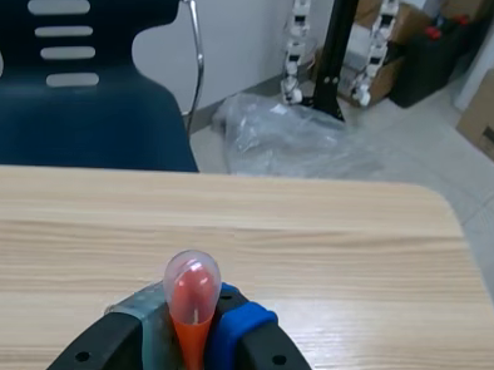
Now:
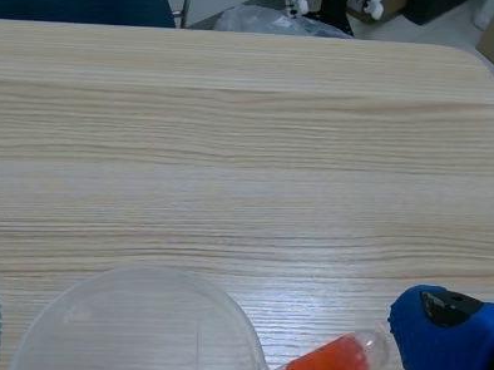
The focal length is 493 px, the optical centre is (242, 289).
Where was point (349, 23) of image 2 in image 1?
[339, 106]
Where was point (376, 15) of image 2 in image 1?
[364, 102]
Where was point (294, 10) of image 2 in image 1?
[289, 97]
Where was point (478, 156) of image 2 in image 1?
[439, 283]
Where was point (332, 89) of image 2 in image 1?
[322, 226]
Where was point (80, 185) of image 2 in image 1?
hidden
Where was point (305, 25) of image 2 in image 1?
[299, 112]
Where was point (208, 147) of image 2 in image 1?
[223, 280]
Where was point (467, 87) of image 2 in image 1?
[431, 221]
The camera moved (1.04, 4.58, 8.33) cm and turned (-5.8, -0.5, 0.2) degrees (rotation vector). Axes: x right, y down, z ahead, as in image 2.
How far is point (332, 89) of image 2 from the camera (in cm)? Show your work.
In image 1: (322, 226)
Lens distortion: small
Without the rotation = (322, 226) rotated by (5.8, 0.5, -0.2) degrees = (328, 174)
Parallax in y = 174 - 89 = 85 px
Pixels from centre = 174 - 289 = -115 px
Depth = (focal length × move down - pixels from centre × move ahead) / parallax = (493 × 4.58 - (-115) × 8.33) / 85 = (2257.94 - (-957.95)) / 85 = 3215.89 / 85 = 37.8 cm
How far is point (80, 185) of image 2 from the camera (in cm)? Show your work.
In image 1: hidden, so can't triangulate
Estimated depth ≈ 30.2 cm
